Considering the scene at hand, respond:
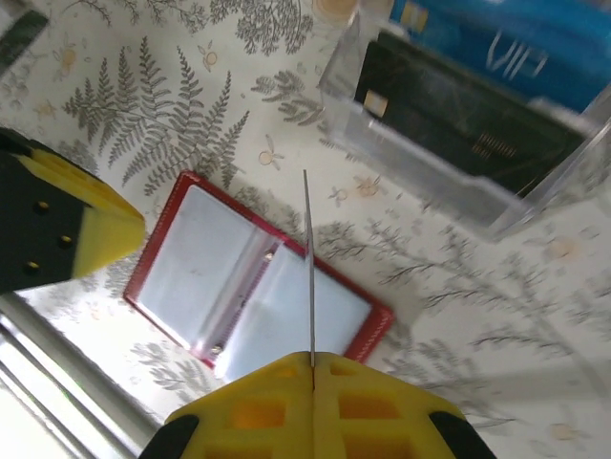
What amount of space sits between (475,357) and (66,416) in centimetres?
31.6

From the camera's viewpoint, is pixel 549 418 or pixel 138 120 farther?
pixel 138 120

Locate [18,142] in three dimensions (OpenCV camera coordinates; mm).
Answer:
(-137, -41, 174)

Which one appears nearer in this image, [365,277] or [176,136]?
[365,277]

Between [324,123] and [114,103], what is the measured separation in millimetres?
158

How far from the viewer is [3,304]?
0.319 m

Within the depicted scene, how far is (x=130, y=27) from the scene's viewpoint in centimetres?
25.2

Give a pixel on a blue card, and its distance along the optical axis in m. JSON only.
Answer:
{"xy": [506, 39], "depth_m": 0.137}

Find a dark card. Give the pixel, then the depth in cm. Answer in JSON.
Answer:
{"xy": [449, 115], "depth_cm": 14.9}

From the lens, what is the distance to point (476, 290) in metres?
0.188

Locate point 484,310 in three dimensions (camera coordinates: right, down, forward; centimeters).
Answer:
(8.9, 4.1, 18.7)

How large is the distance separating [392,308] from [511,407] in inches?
2.95

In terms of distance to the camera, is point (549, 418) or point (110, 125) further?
point (110, 125)

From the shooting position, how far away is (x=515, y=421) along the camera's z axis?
0.185 m

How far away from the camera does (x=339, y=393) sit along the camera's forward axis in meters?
0.070

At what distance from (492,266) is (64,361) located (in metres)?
0.322

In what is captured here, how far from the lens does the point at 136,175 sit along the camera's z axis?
10.16 inches

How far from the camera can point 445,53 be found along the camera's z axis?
0.502 ft

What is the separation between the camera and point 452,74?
0.458 ft
